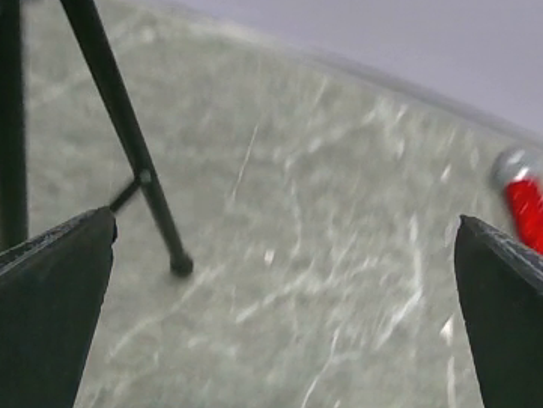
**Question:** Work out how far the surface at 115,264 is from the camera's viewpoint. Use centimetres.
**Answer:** approx. 48.5 cm

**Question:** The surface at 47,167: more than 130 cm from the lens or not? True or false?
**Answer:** false

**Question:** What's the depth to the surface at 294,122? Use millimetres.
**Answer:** approx. 638 mm

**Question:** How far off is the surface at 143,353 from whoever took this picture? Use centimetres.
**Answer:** approx. 45.1 cm

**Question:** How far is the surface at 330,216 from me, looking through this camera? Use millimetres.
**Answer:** approx. 578 mm

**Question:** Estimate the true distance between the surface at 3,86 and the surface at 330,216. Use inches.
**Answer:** approx. 14.6 in

